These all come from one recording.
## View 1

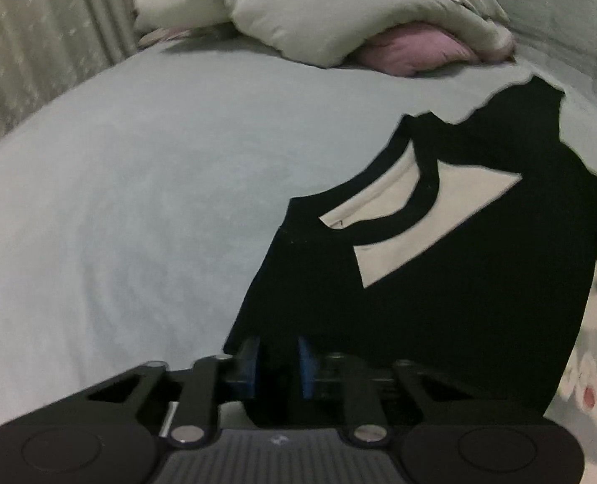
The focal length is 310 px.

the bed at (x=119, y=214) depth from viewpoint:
25.9 centimeters
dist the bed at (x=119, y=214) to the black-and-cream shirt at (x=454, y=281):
28.3 centimeters
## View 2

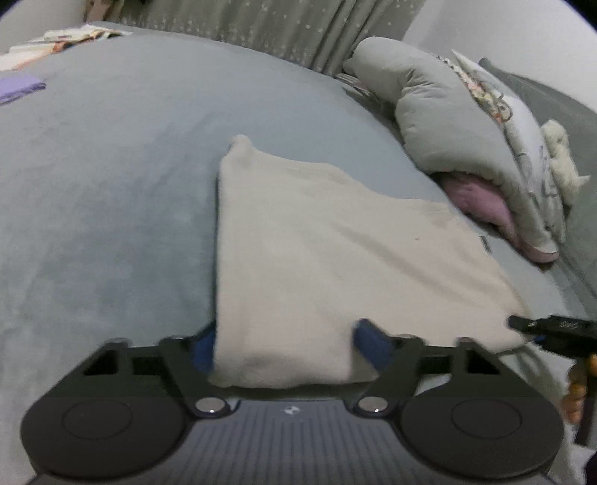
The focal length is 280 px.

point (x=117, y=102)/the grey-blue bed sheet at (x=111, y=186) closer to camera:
the grey-blue bed sheet at (x=111, y=186)
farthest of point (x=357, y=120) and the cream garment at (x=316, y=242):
point (x=357, y=120)
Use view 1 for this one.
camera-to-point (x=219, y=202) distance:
25.2 centimeters
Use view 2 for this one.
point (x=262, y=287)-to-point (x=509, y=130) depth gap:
32.4 centimeters
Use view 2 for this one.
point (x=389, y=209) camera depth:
28.7 centimeters
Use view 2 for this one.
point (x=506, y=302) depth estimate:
26.0 centimeters
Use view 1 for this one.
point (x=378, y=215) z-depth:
21.3 centimeters
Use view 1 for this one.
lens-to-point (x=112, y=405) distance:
6.0 centimeters
